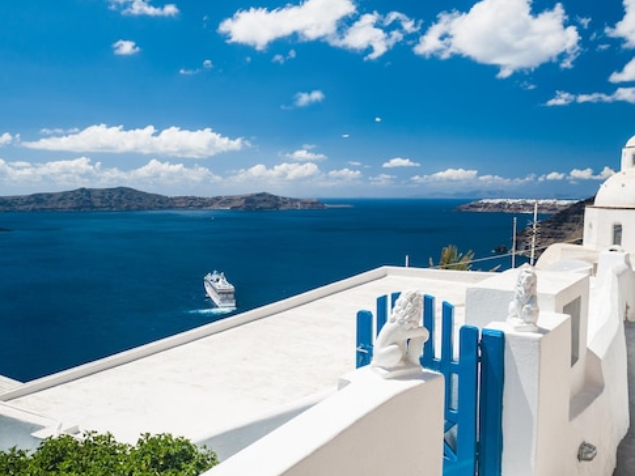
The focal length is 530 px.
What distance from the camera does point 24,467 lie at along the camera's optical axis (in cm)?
538

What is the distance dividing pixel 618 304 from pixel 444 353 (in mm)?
9213

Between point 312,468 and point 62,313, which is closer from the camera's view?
point 312,468

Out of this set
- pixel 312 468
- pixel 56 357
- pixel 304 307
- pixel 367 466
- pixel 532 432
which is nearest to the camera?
pixel 312 468

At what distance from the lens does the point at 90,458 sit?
542 centimetres

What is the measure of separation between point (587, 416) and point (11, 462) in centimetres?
694

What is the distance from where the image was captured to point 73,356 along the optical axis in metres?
41.8

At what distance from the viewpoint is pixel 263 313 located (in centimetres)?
1462

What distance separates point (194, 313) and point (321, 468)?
176ft

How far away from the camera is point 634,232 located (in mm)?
28812

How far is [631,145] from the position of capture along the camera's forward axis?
32370 mm

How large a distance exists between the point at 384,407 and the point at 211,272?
73.7m

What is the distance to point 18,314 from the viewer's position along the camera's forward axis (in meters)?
54.1

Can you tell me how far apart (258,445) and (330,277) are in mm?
70585

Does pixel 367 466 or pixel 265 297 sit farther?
pixel 265 297

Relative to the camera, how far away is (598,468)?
25.6 ft

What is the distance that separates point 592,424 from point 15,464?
717 cm

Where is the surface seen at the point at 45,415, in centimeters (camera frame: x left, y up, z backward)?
(463, -302, -894)

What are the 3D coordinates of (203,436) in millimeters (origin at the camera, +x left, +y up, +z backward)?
(1563, -2722, -7228)

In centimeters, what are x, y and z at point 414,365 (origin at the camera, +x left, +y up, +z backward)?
(-75, -100, -413)

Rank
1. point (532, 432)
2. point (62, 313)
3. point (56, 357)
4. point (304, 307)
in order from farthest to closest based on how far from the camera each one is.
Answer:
point (62, 313), point (56, 357), point (304, 307), point (532, 432)

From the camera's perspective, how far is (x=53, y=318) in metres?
52.4
